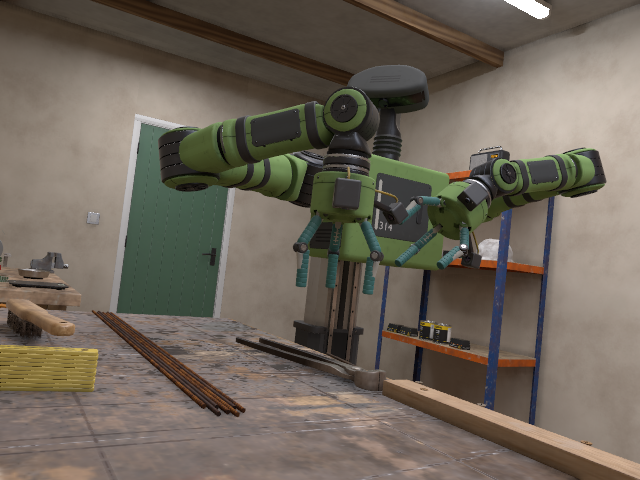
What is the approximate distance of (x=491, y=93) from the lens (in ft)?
11.737

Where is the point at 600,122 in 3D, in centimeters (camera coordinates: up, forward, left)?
(64.9, 288.5, -154.9)

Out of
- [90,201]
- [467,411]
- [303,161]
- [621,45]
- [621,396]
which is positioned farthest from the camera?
[90,201]

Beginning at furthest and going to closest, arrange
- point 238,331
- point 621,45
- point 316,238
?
1. point 621,45
2. point 316,238
3. point 238,331

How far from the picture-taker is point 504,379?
3.208m

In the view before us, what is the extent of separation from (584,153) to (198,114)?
147.93 inches

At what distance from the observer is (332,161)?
67.4cm

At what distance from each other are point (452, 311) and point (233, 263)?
1.917 meters

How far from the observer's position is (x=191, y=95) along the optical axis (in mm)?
4313

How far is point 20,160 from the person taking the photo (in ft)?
12.075

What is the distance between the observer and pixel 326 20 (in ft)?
11.035

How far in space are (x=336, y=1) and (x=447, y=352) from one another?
7.182 feet

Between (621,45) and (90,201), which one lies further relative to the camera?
(90,201)

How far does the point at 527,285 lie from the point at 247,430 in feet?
10.026

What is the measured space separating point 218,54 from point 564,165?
12.003 feet

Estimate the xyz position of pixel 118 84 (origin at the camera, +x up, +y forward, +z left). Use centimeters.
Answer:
(119.5, 401.4, 154.9)

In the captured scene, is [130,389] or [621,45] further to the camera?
[621,45]

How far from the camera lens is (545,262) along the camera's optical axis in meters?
3.030

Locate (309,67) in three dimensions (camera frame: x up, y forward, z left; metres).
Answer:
(1.322, 4.003, 0.080)

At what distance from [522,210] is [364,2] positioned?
1.561m

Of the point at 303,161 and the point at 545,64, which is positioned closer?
the point at 303,161

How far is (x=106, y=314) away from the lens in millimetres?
913

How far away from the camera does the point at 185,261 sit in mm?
4325
